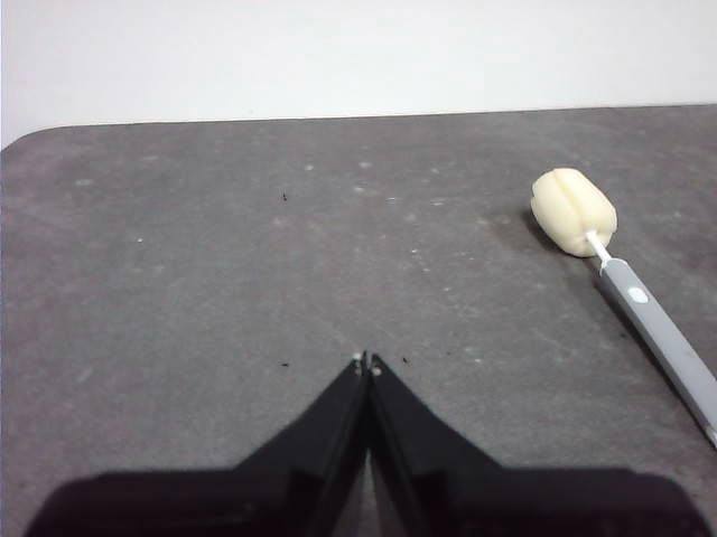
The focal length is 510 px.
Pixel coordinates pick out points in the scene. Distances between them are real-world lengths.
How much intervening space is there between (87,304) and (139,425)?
0.130 m

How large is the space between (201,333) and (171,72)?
1.625 ft

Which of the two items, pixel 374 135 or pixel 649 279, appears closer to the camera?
pixel 649 279

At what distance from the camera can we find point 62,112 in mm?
695

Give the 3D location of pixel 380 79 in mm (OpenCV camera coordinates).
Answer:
(19, -272, 730)

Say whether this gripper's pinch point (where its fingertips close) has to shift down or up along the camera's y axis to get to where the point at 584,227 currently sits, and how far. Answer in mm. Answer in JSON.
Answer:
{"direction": "up", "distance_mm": 59}

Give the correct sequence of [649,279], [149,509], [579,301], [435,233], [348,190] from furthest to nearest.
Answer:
[348,190]
[435,233]
[649,279]
[579,301]
[149,509]

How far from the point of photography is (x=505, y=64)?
0.743 metres

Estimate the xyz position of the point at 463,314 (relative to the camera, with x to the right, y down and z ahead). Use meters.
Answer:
(0.066, 0.031, 0.349)

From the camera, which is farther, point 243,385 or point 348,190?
point 348,190

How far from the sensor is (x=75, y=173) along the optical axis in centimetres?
56.1

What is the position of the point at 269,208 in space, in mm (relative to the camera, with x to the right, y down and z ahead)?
(-94, -59, 491)

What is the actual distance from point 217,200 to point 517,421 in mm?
359

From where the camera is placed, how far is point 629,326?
0.342 m

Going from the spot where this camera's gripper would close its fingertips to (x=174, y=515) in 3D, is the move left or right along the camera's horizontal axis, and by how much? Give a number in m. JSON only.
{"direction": "left", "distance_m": 0.020}

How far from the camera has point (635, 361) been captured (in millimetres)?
312

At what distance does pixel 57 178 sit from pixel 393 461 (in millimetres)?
590

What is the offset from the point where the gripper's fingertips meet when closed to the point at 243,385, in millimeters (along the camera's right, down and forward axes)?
(-71, 40, 160)

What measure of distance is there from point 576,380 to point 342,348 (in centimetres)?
14.0

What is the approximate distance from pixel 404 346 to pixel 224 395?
112 millimetres

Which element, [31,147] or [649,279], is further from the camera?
[31,147]

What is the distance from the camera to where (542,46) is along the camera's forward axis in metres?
0.737

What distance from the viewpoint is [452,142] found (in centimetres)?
65.8

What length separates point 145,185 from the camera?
0.537 metres

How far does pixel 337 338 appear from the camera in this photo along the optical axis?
0.328 m

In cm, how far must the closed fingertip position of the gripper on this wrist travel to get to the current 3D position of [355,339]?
19.5

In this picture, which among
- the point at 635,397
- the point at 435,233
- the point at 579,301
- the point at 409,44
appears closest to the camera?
the point at 635,397
